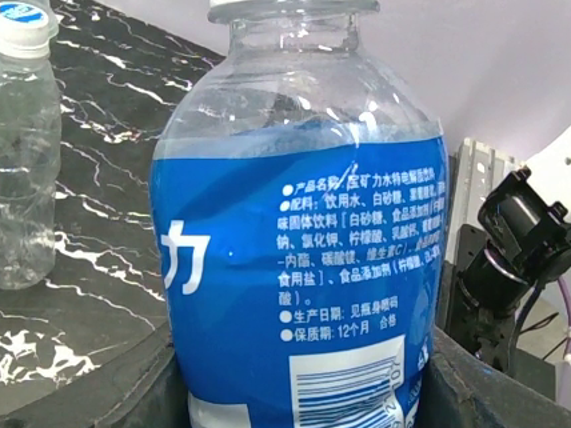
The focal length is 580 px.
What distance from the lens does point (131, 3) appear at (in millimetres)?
829

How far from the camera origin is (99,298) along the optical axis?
1.535 ft

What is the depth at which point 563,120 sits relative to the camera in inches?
29.43

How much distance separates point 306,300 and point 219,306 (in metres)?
0.015

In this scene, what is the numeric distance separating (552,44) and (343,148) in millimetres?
711

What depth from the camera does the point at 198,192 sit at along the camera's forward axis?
0.310 ft

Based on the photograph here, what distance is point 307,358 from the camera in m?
0.091

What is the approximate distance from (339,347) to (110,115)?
596mm

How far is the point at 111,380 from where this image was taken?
0.309 ft

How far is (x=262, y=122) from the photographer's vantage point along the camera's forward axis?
93 millimetres

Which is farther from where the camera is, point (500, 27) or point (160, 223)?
point (500, 27)

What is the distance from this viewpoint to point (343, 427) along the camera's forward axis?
94mm

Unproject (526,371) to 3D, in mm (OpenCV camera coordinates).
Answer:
(230, 150, 531)

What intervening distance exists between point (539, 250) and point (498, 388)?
0.432 meters

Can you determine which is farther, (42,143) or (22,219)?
(22,219)

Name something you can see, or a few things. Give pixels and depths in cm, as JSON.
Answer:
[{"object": "blue-label bottle", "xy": [299, 300], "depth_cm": 8.9}]

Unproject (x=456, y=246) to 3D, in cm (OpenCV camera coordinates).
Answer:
(19.1, 3.6, 63.2)

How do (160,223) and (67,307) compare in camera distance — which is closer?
(160,223)
